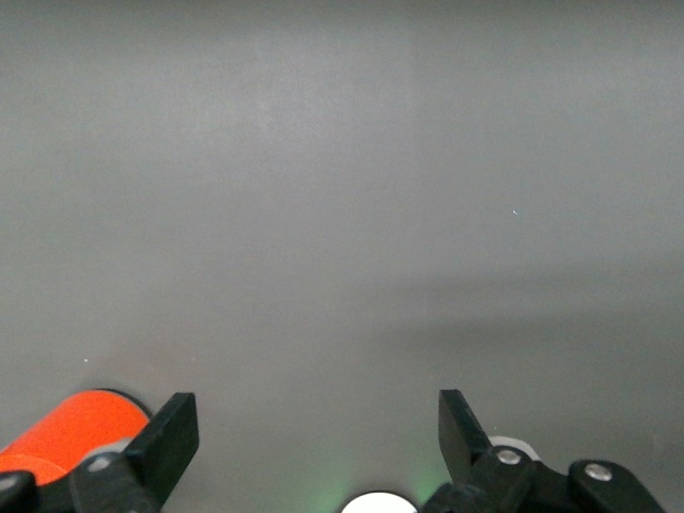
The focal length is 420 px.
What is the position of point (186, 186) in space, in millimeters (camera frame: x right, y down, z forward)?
(-235, -111, 612)

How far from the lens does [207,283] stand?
2.108 feet

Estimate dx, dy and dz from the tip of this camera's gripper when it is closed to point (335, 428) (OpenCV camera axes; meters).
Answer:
(-0.007, 0.214, 0.520)

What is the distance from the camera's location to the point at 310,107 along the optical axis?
0.578 metres

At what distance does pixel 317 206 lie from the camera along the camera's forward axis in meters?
0.608

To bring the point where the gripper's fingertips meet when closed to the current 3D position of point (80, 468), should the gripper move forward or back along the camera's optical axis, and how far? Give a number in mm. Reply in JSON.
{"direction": "back", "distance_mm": 60}

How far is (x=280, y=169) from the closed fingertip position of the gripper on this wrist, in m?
0.484

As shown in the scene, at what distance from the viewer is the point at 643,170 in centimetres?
57.3

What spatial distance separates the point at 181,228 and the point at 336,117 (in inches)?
11.19

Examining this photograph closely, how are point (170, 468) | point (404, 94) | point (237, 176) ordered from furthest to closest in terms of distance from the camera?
1. point (237, 176)
2. point (404, 94)
3. point (170, 468)

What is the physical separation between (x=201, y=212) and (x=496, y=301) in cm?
46.3

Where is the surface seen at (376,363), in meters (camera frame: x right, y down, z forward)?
(0.050, 0.163, 0.655)

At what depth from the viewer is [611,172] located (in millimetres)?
576

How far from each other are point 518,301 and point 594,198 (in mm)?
181

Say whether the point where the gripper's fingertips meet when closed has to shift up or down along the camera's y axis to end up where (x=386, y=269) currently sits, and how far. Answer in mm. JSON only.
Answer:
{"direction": "up", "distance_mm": 49}

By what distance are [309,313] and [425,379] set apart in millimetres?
213

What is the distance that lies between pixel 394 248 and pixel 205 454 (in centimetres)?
48.1

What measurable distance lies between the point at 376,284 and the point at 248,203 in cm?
22.6

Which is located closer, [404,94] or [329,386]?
[404,94]

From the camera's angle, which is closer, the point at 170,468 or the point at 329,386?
the point at 170,468

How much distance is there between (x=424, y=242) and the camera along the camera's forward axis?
2.002 feet

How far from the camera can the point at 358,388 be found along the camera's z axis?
66.6 centimetres

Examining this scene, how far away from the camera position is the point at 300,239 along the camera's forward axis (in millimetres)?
619

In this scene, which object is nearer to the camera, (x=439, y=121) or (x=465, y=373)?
(x=439, y=121)

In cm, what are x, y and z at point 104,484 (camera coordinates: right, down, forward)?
(-5.8, 5.4, 9.8)

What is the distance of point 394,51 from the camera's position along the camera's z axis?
0.557 m

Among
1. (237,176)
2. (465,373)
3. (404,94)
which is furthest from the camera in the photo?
(465,373)
